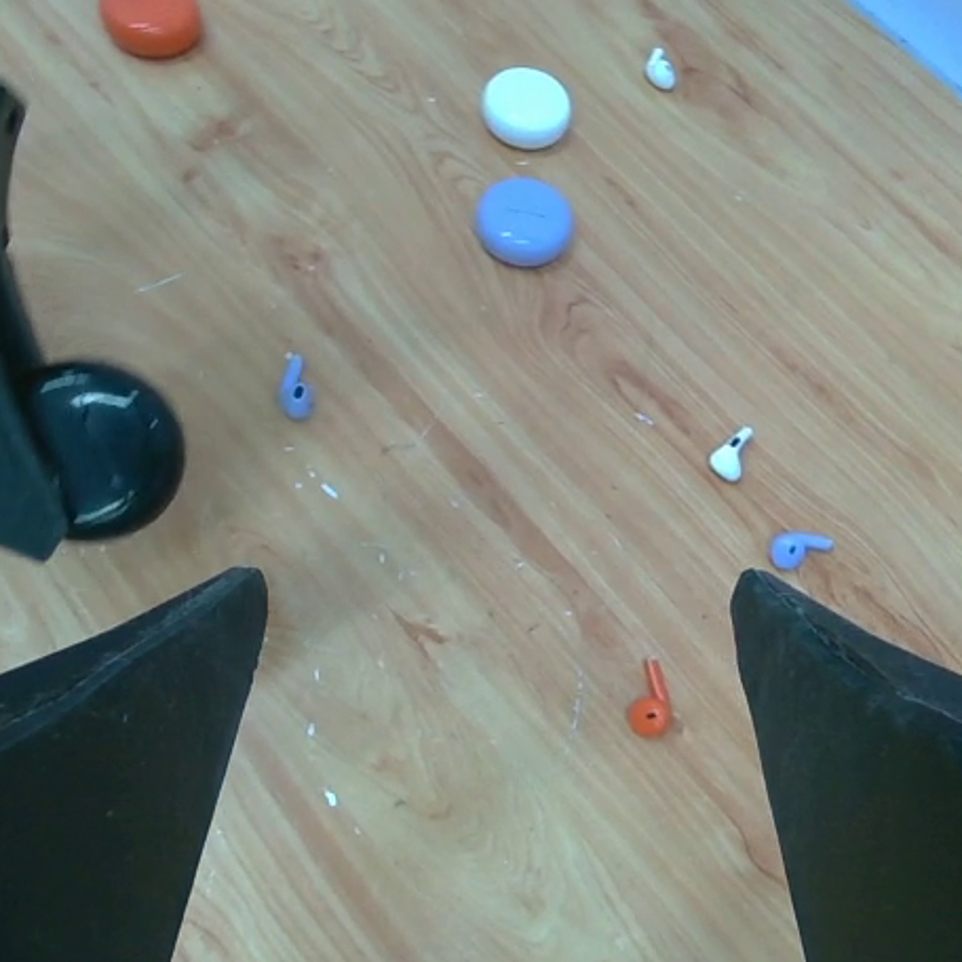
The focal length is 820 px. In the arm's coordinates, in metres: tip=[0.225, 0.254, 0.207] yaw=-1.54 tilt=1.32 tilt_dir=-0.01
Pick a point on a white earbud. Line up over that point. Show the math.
White earbud: at (661, 77)
Where the gripper would land: (424, 746)
Offset right in the picture ≈ 0.117 m
Offset up in the picture ≈ 0.391 m
Picture right, in the arm's axes = (cos(yaw), sin(yaw)) = (cos(-1.54), sin(-1.54)) = (0.031, -1.000)
Picture up, in the arm's axes = (-sin(yaw), cos(yaw)) = (1.000, 0.031)
Move = offset right * picture right + offset up * picture up = 0.117 * (0.031, -1.000) + 0.391 * (1.000, 0.031) = (0.395, -0.105) m
New position = tip + move = (0.225, 0.254) + (0.395, -0.105) = (0.620, 0.149) m
Length of the move = sqrt(0.395^2 + (-0.105)^2) = 0.409 m
Lined up before moving (within 0.02 m)? 0.409 >= 0.02, so no
